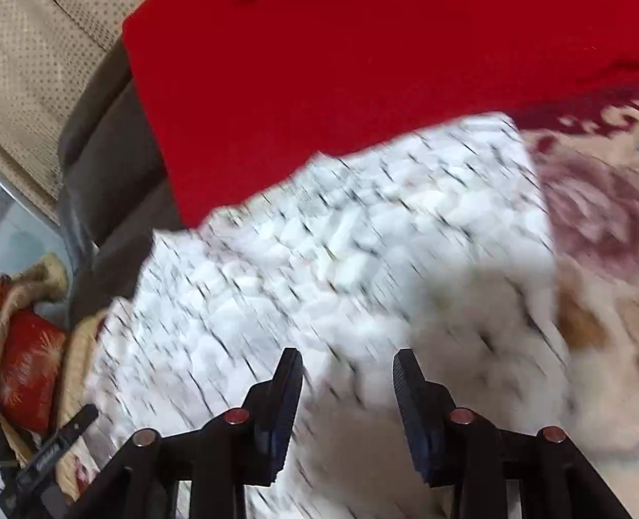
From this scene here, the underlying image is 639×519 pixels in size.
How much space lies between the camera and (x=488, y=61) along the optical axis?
0.249 metres

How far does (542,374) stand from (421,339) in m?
0.054

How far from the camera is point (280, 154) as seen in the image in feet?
1.249

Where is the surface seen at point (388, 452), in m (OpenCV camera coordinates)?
(0.026, 0.076, 0.107)

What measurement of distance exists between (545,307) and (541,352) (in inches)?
0.77

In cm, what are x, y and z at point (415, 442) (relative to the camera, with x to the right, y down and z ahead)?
(2.4, 4.7, 6.9)

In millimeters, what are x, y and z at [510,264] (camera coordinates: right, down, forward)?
(83, 2, 121)

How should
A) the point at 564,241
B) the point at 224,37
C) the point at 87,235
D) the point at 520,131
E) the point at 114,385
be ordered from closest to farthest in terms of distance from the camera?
the point at 564,241
the point at 520,131
the point at 114,385
the point at 224,37
the point at 87,235

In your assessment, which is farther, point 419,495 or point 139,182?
point 139,182

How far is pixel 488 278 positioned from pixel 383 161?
0.413 feet

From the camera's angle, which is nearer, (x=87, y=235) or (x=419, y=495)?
(x=419, y=495)

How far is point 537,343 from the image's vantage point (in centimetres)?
9.4

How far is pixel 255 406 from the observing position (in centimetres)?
7.7

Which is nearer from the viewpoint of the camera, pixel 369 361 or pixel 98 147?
pixel 369 361

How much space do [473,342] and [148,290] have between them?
0.333 meters

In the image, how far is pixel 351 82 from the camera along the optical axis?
1.048ft

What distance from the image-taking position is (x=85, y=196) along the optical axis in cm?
60.4

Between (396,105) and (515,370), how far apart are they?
0.298 meters

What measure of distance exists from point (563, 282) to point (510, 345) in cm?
5.4

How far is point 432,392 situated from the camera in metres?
0.079

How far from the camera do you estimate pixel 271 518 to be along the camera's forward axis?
4.39 inches

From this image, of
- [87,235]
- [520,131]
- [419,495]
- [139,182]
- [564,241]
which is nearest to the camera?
[419,495]

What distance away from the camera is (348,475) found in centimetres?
10.9
